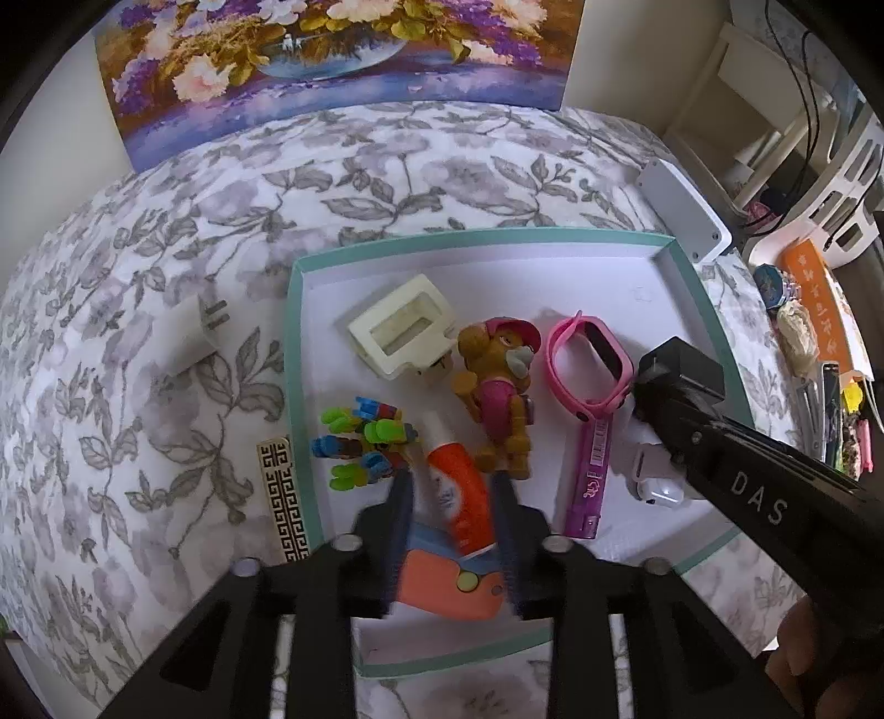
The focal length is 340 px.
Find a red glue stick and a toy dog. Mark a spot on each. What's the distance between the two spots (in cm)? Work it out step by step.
Red glue stick: at (462, 490), depth ≈ 14.2 cm
Toy dog: at (498, 348), depth ≈ 16.0 cm
Offset in the image plane ≈ 6.6 cm
Depth offset = 16.0 - 14.2 = 1.8 cm
Distance = √(offset in the image plane² + depth offset²) = √(6.6² + 1.8²) = 6.8 cm
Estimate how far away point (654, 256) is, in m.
0.238
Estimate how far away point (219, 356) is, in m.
0.186
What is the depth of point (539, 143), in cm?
27.9
